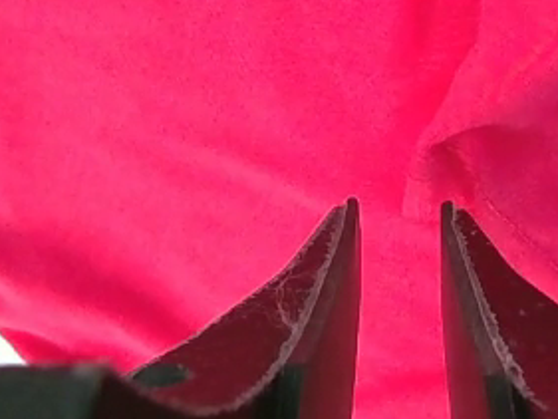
[request] Work out which of the spot at [509, 318] and the spot at [74, 360] is closer to the camera.
[reply] the spot at [509, 318]
[request] Where along the depth axis is the spot at [159, 225], counting from the camera in cm?
[reply] about 21.6 cm
[request] If I drew a straight line from the spot at [28, 141] to the spot at [509, 318], how long would it be in cm?
[reply] about 16.1 cm
[request] I want to know how far the spot at [320, 165] is from the spot at [330, 225]. Use cm.
[reply] about 5.3 cm
[request] What depth would a depth sensor at the camera report for the spot at [320, 165] in cm?
[reply] about 18.9 cm
[request] Pick the nearer of the spot at [58, 118] and the spot at [330, 225].
[reply] the spot at [330, 225]
[request] How far does the spot at [74, 360] sit from the spot at [159, 225] in cm?
[reply] about 5.8 cm
